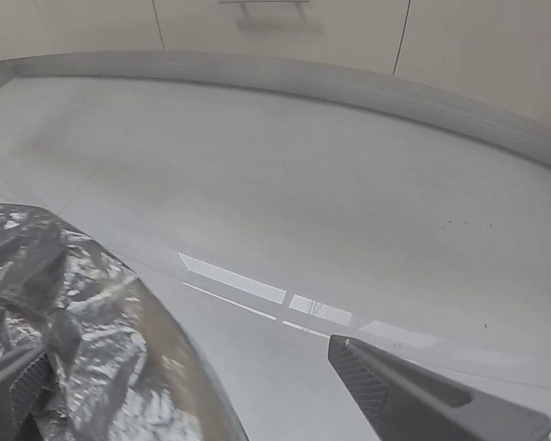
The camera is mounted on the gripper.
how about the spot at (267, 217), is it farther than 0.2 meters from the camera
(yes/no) yes
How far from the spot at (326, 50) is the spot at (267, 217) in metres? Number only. 0.305
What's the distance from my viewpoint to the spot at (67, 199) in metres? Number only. 0.408
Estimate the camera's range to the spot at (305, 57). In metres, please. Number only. 0.477
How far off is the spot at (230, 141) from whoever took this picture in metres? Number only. 0.511
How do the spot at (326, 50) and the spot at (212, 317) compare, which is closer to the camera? spot at (212, 317)
